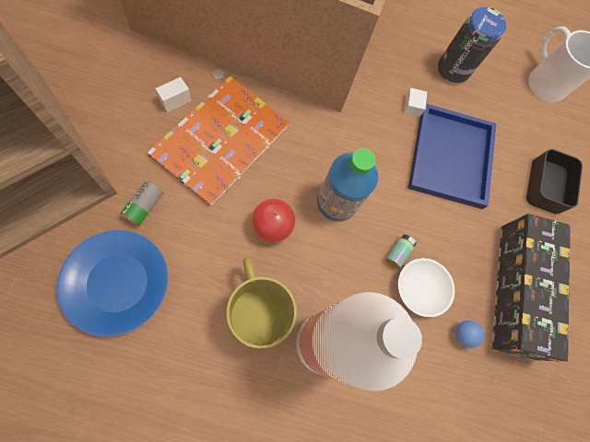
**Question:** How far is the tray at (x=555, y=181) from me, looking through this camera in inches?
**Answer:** 28.4 inches

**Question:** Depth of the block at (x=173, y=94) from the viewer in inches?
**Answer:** 25.8 inches

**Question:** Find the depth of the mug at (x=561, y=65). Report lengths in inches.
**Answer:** 27.9 inches

